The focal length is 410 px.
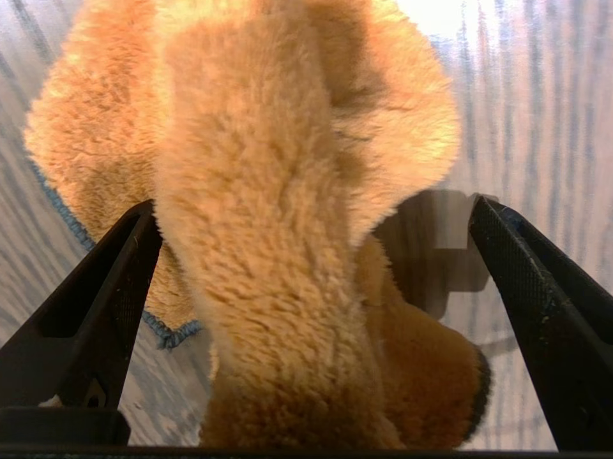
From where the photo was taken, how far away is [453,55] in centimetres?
10.2

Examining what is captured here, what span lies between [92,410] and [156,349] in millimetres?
92

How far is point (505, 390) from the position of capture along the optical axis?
16.3cm

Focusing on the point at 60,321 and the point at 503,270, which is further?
the point at 503,270

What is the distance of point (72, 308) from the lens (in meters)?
0.080

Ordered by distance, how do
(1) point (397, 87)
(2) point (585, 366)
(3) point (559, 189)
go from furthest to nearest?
(3) point (559, 189)
(1) point (397, 87)
(2) point (585, 366)

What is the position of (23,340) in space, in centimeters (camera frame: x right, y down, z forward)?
(-5.1, 2.0, 7.0)

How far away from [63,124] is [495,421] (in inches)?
7.52

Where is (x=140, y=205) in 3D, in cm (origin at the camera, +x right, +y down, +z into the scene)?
(-4.9, -0.7, 11.8)

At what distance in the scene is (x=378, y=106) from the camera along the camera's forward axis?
9.5 centimetres

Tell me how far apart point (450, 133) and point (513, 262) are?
3.6 centimetres

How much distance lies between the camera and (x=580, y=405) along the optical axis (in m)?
0.078

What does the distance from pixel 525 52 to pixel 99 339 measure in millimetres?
117

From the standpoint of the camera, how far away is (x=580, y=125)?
4.44 inches

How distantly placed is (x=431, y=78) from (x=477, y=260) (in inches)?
2.42

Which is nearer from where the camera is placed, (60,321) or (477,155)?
(60,321)

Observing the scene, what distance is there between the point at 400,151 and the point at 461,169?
32 millimetres

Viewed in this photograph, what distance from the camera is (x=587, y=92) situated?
0.108 m

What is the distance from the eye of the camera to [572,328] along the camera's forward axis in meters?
0.079

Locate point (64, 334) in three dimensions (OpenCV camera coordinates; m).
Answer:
(-0.047, 0.020, 0.077)

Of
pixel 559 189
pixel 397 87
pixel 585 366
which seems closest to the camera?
pixel 585 366

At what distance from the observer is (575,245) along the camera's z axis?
131mm
